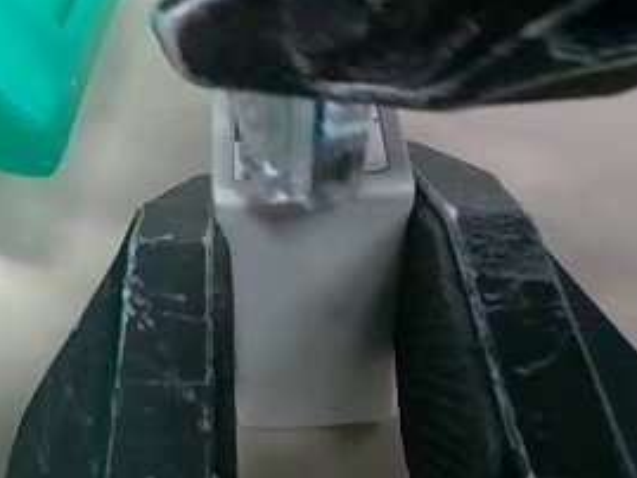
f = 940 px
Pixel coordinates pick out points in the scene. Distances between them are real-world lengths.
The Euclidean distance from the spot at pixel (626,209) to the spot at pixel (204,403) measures 7 centimetres.
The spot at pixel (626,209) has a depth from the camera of 12 centimetres.
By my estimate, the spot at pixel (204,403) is 6 centimetres from the camera.
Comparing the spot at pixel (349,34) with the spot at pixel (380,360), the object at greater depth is the spot at pixel (380,360).
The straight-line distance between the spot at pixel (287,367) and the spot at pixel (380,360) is 1 centimetre.
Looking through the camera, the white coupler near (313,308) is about 9 centimetres away.
